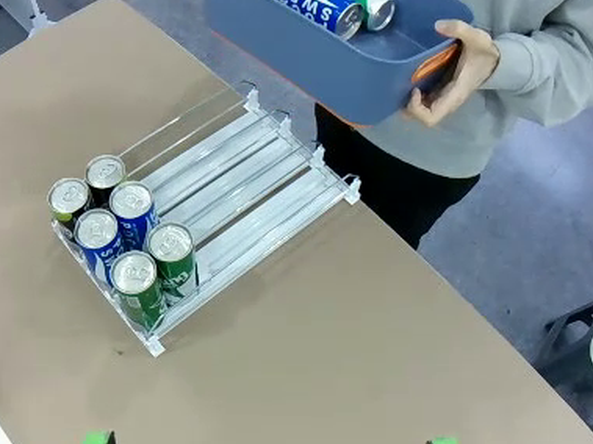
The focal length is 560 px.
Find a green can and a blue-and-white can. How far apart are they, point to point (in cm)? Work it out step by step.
Green can: at (133, 271), depth: about 60.7 cm
Blue-and-white can: at (130, 200), depth: about 64.0 cm
Offset in the image plane: about 8.5 cm
Depth offset = 64.0 - 60.7 = 3.3 cm
Distance = sqrt(offset in the image plane^2 + depth offset^2) = sqrt(8.5^2 + 3.3^2) = 9.1 cm
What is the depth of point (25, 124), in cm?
85.4
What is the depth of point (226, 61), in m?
2.080
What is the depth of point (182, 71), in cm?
90.9
